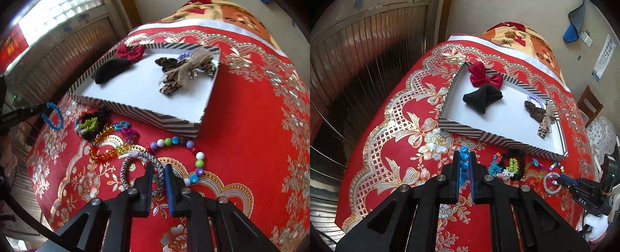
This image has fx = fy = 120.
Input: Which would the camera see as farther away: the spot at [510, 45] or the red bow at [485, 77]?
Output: spot at [510, 45]
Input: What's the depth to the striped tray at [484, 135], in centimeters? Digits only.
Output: 20.6
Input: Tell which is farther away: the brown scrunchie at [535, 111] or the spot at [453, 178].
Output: brown scrunchie at [535, 111]
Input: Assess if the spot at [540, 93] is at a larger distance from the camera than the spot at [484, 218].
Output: Yes
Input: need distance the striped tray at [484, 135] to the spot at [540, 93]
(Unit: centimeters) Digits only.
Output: 29.0
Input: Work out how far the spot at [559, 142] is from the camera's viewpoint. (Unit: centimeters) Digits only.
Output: 26.1
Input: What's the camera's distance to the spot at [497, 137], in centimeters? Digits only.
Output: 20.2
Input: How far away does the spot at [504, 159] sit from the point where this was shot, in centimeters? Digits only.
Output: 21.3
